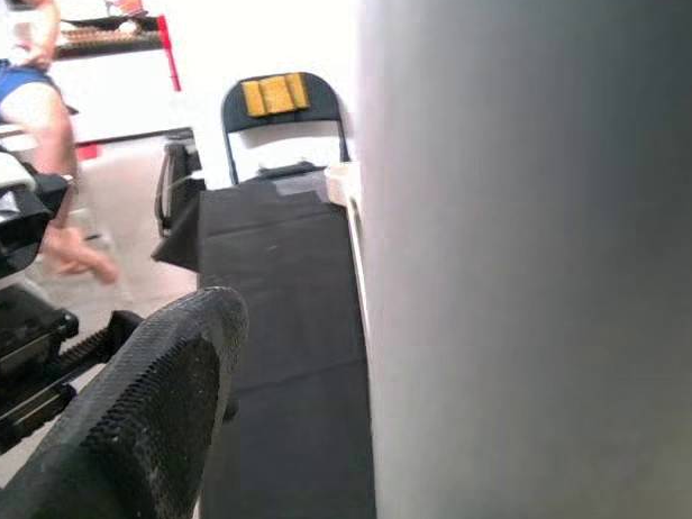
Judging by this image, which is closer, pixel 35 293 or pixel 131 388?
pixel 131 388

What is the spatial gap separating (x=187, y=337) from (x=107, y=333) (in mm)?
190

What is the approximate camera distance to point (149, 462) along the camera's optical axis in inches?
2.45

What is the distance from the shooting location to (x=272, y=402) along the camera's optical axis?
295 mm

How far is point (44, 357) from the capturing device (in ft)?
0.688

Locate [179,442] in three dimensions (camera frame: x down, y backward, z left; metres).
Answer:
(0.027, -0.067, 0.025)

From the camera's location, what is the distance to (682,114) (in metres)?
0.066

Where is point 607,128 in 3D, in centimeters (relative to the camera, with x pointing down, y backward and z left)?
(-2.0, -6.9, -4.0)

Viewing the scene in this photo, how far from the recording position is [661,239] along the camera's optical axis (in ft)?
0.235

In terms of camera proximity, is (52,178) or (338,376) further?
(338,376)

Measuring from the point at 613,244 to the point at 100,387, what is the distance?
0.278 feet

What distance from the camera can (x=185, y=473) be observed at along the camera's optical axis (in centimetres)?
6.9

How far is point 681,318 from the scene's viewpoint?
7.5 cm

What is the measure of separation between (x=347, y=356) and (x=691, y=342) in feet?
0.871

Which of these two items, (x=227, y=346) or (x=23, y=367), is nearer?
(x=227, y=346)

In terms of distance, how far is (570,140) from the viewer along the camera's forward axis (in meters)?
0.072

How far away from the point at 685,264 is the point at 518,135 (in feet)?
0.110

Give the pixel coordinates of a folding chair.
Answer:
(282, 120)
